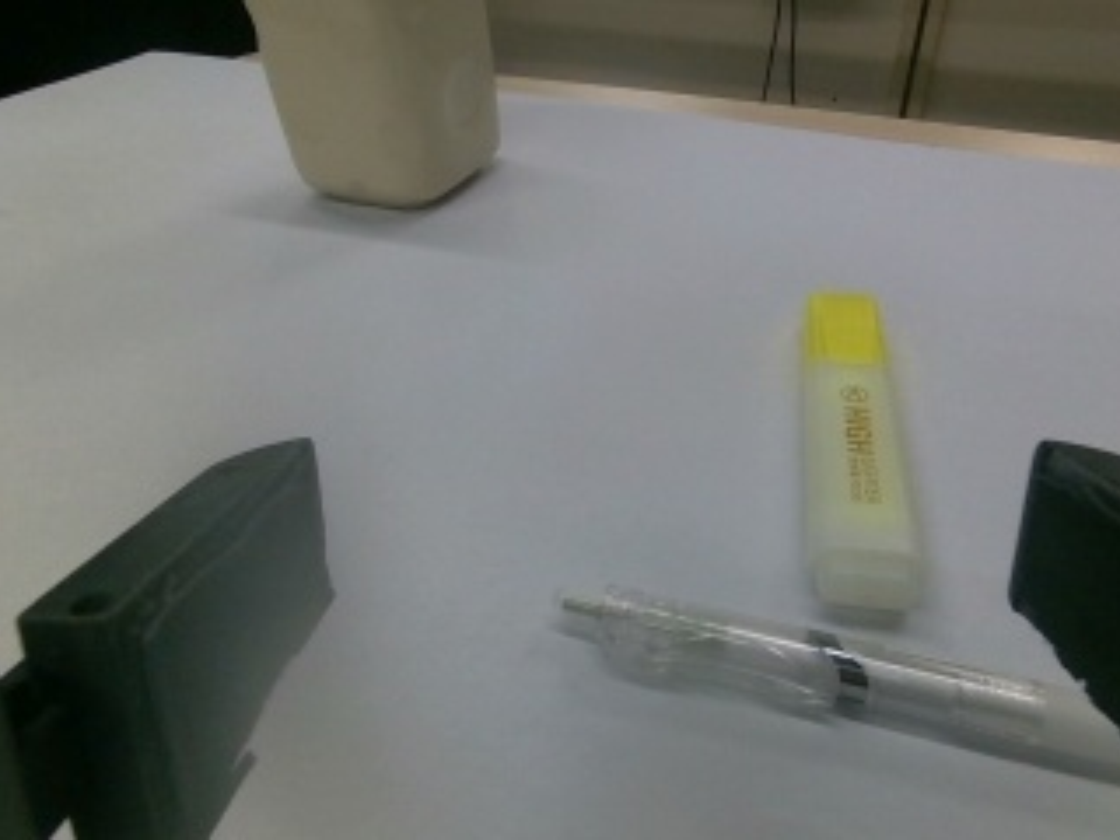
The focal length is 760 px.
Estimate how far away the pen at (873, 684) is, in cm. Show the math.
Physical size ≈ 1.5 cm
Edges: (865, 722), (882, 646)
Size in the image = √((882 - 865)² + (722 - 646)²) = 78 px
Distance from the camera = focal length · physical size / size in the image = 760 · 1.5 / 78 = 14.6 cm
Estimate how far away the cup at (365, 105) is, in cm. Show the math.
Physical size ≈ 9.6 cm
Edges: (274, 105), (495, 105)
Size in the image = 495 - 274 = 221 px
Distance from the camera = focal length · physical size / size in the image = 760 · 9.6 / 221 = 33.0 cm
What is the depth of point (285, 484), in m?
0.08
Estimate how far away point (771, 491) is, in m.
0.20
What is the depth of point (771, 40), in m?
1.42
